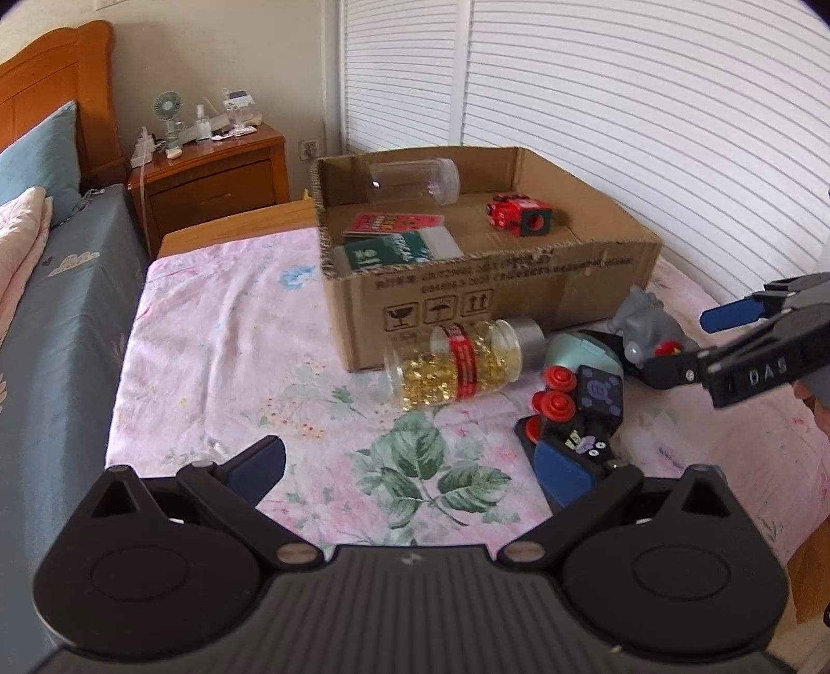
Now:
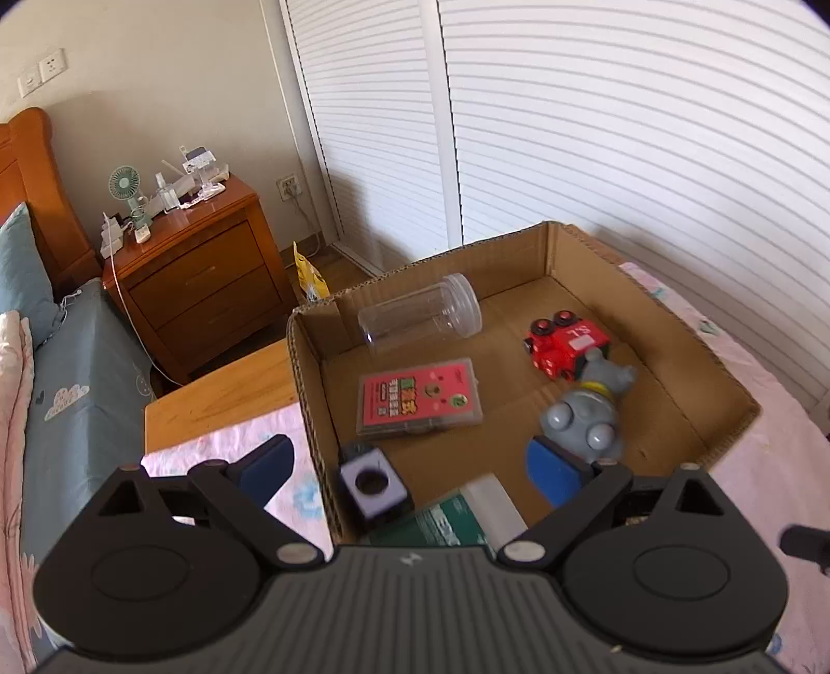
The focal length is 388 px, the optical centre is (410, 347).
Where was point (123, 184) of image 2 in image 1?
[166, 107]
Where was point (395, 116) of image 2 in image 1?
[418, 94]
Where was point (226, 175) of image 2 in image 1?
[258, 121]
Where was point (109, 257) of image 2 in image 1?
[138, 166]
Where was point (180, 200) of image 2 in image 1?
[213, 133]
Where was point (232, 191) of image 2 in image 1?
[262, 133]
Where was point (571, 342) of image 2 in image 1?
[520, 204]
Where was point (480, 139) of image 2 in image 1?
[485, 116]
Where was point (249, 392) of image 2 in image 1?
[261, 224]
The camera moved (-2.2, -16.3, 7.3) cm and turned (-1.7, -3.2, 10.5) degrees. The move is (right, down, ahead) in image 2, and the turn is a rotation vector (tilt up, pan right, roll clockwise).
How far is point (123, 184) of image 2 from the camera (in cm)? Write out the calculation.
Same point in image 1: (166, 107)
Lens distortion: too large to triangulate
Depth ≈ 79.7 cm
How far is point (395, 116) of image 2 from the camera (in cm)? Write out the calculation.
Same point in image 1: (418, 94)
Lens distortion: too large to triangulate
Depth ≈ 78.9 cm
